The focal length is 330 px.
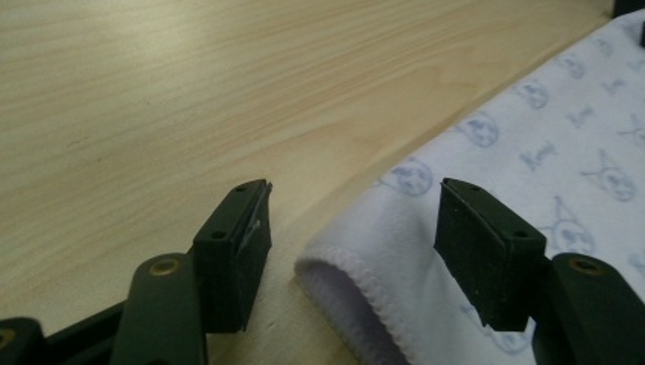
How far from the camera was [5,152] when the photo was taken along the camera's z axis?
0.363 ft

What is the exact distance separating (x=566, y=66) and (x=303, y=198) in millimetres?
197

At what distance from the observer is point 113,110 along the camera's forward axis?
5.04 inches

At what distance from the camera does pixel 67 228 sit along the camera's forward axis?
0.339ft

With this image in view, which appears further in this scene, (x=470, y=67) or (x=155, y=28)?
(x=470, y=67)

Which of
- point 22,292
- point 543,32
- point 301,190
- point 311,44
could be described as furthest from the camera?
point 543,32

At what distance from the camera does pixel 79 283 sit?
97mm

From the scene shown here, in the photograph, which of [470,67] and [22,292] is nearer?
[22,292]

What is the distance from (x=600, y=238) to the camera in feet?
0.47

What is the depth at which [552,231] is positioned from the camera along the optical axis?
0.13 meters

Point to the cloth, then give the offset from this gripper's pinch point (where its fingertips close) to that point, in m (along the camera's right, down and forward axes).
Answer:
(358, 274), offset (-0.001, 0.016, -0.029)

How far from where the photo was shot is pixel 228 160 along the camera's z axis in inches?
5.08

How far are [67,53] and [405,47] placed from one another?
0.548 feet

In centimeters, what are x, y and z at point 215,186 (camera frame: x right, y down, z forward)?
(-4.0, 0.1, 12.3)

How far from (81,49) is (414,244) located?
0.509 ft

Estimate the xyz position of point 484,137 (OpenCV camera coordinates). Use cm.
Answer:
(7.9, -2.2, 16.0)

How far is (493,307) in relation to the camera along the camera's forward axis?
7.2 centimetres
